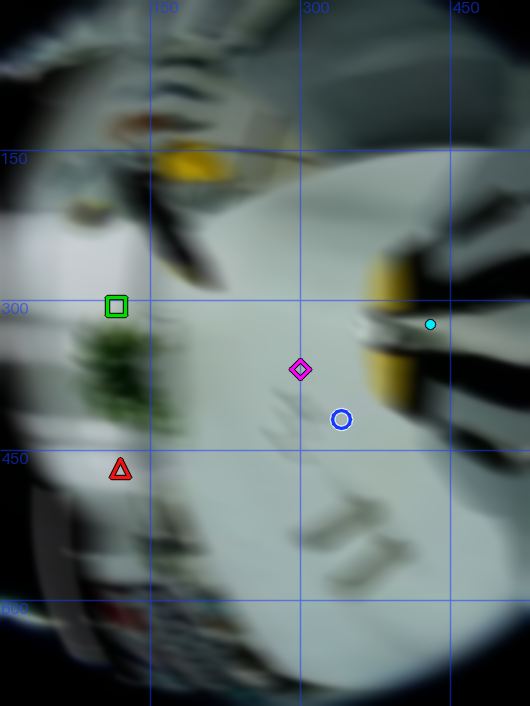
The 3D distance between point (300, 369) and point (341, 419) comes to 69 mm.
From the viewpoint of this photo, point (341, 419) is 192 mm away.
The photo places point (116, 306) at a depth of 2060 mm.
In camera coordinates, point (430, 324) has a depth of 127 mm.
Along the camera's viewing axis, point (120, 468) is 2779 mm out.
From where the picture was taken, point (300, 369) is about 240 mm away.
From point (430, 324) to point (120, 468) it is 3895 mm.
